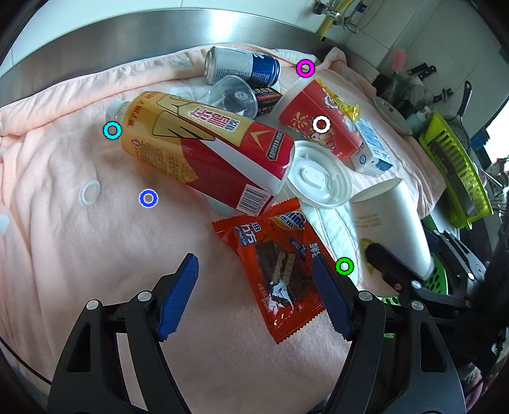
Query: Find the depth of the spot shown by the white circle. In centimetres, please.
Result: ~21.8 centimetres
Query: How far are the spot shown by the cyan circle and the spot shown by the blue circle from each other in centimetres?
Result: ~10.8 centimetres
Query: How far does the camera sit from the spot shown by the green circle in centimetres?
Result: ~19.0 centimetres
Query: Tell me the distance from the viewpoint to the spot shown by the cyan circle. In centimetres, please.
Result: ~16.8 centimetres
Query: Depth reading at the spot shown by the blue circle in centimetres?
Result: ~15.3 centimetres
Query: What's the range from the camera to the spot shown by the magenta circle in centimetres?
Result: ~42.5 centimetres
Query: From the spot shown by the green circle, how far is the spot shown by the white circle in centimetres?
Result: ~16.9 centimetres
